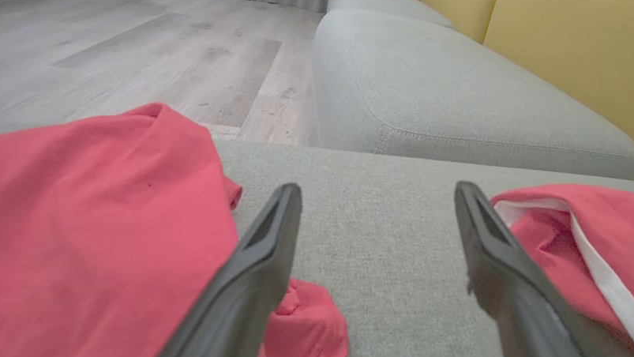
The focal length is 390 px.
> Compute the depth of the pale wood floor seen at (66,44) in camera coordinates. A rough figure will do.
Maybe 1.68m.
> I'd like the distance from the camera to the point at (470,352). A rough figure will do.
About 0.19m.
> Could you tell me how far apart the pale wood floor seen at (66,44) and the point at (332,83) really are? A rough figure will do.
~1.38m
